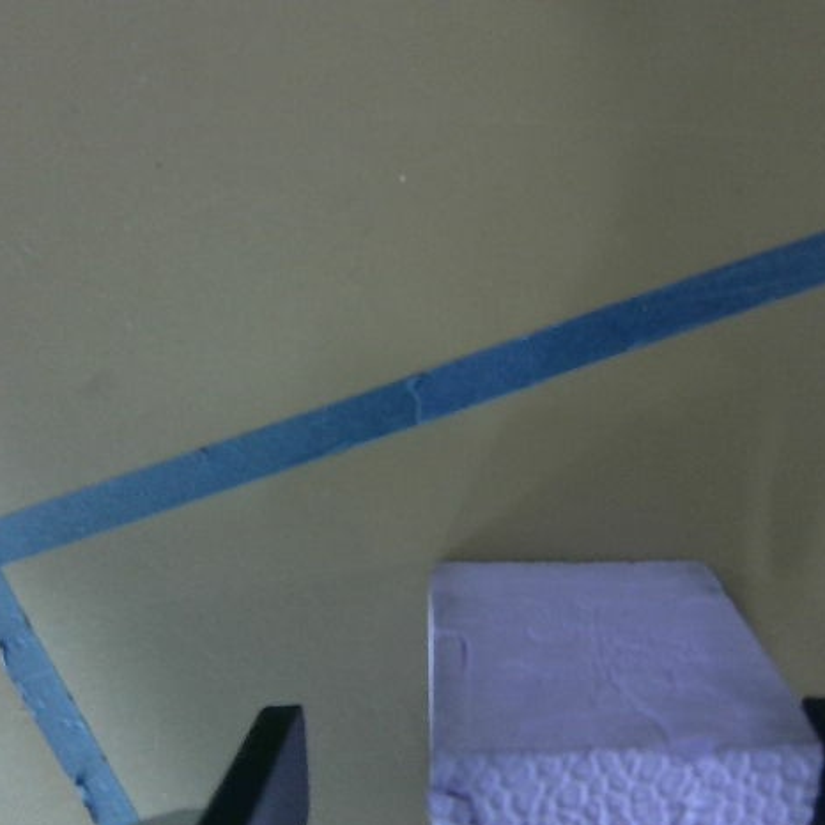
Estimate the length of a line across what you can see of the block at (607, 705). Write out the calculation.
True size ≈ 5.7 cm
Edge pixels: (429, 705), (801, 705)
Size in pixels = 801 - 429 = 372 px
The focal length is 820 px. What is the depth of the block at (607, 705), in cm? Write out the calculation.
Depth = focal length * true size / size in pixels = 820 * 5.7 / 372 = 12.6 cm
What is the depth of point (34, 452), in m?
0.162
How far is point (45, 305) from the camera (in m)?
0.155
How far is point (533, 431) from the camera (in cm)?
16.6
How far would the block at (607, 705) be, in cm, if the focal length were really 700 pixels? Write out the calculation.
Depth = focal length * true size / size in pixels = 700 * 5.7 / 372 = 10.7 cm
